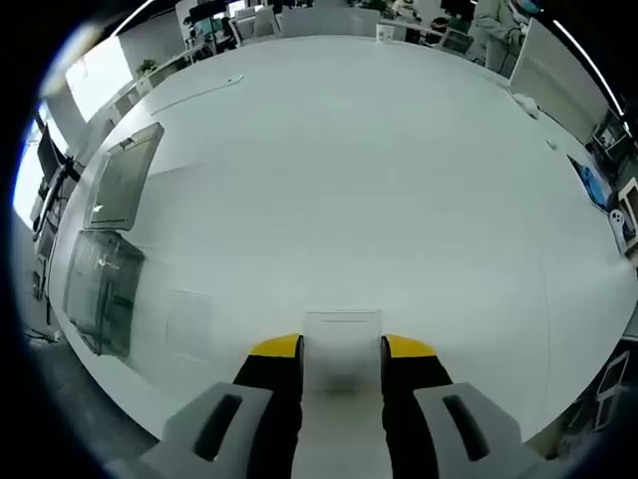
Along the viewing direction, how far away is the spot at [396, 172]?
approx. 18.5 cm
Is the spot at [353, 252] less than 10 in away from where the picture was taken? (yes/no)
yes
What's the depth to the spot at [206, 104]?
approx. 27.9 cm
